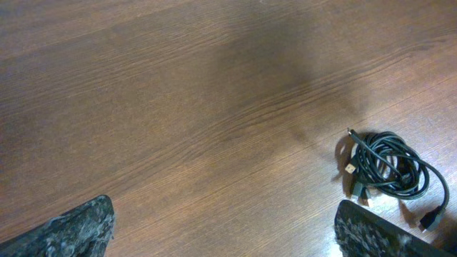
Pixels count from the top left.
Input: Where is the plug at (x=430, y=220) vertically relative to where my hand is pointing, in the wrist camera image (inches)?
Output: Down by 8.9 inches.
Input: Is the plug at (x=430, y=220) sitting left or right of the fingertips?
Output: Right.
